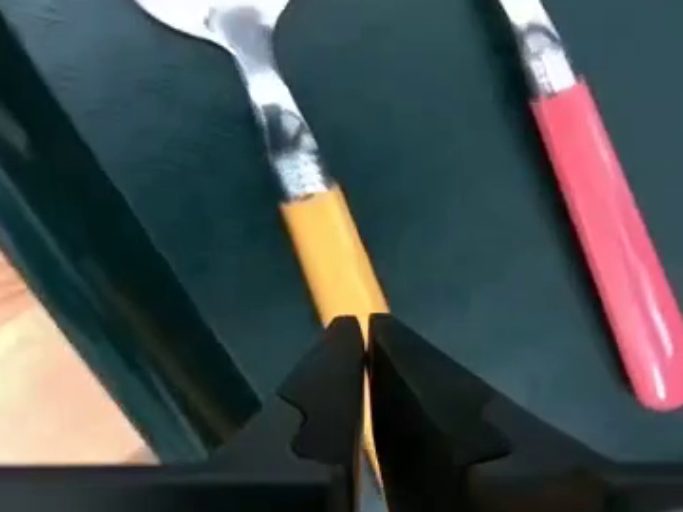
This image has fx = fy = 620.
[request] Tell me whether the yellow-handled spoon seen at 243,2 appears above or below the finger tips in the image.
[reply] above
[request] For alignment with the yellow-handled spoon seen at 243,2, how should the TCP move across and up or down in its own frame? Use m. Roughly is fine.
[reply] left: 0.02 meters, up: 0.06 meters
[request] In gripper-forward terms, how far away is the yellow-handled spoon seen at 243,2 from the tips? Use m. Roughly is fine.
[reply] 0.04 meters
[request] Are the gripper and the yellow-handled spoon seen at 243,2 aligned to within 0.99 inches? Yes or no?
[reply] no
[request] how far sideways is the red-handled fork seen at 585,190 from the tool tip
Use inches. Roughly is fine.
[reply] right: 2 inches
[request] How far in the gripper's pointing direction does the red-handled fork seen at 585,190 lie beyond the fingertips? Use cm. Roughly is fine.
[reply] 4 centimeters
